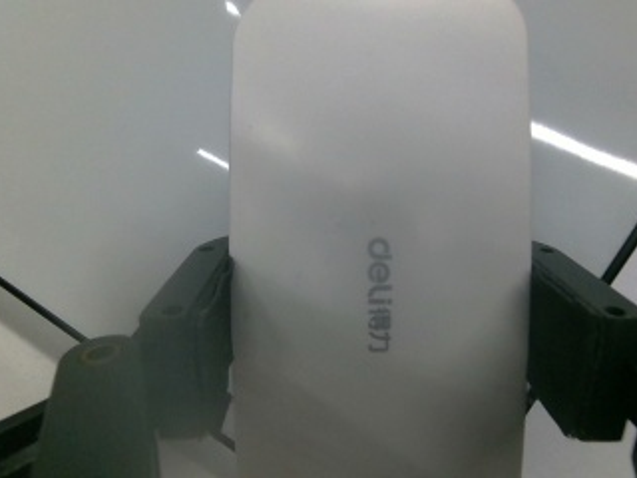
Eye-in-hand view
Along the camera's viewing axis, point (325, 435) is 9cm out.
Along the camera's viewing axis, point (206, 371) is 7cm out.
Along the camera's viewing axis, point (10, 200) is 17cm out.
Along the camera's viewing axis, point (470, 32) is 8cm out.
Along the camera's viewing axis, point (321, 184) is 8cm out.
Along the camera's viewing axis, point (405, 192) is 8cm out.
In camera coordinates, point (243, 301) has a depth of 9cm.
